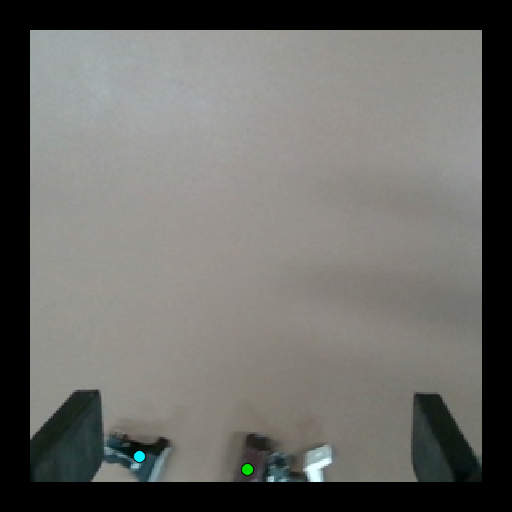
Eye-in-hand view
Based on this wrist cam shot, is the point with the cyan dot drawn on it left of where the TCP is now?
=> Yes.
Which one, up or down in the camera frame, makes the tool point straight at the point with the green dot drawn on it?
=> Down.
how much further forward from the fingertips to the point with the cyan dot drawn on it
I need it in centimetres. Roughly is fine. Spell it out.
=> Thirty-five centimetres.
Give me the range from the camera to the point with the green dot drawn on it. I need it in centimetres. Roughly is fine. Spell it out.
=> Fifty-three centimetres.
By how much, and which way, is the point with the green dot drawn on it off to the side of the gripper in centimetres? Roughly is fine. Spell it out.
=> Three centimetres to the left.
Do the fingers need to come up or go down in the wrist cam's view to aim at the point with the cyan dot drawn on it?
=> Down.
